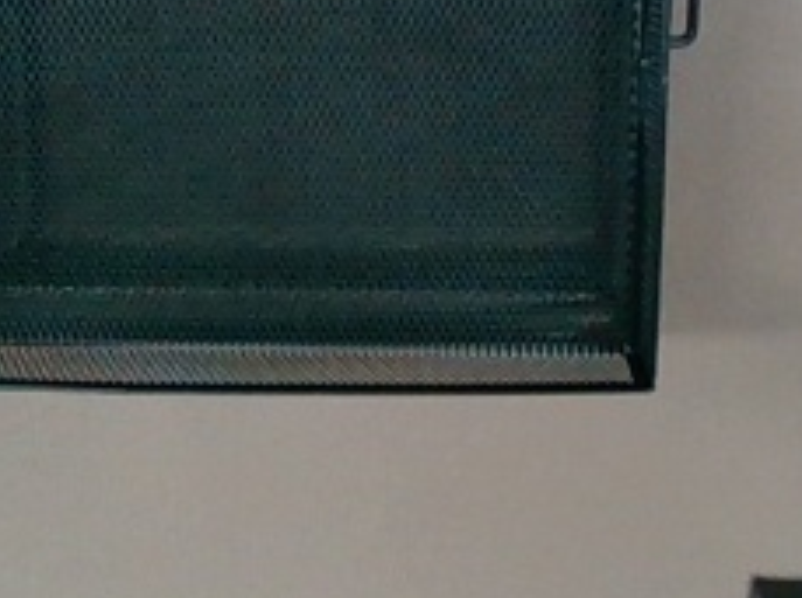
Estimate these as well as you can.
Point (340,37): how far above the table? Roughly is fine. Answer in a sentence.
Its height is 2 centimetres.
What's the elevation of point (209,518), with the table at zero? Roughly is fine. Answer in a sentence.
It's 0 centimetres up.
